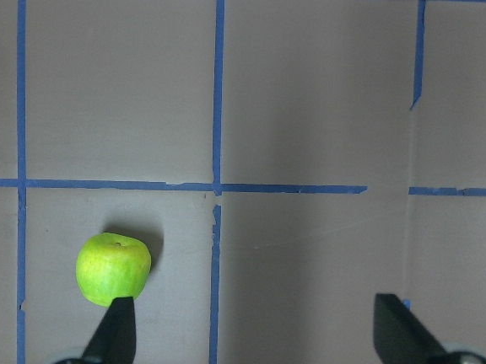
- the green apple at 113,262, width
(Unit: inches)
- 3.1 inches.
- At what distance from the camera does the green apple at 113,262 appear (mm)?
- 418 millimeters.
